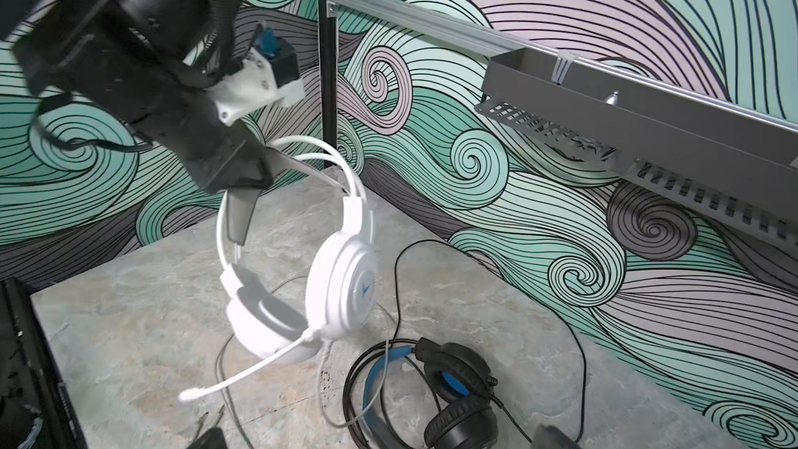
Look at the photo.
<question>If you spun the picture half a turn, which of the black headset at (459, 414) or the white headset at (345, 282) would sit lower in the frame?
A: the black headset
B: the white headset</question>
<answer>B: the white headset</answer>
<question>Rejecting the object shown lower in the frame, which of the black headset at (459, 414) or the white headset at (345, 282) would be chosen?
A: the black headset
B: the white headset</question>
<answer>B: the white headset</answer>
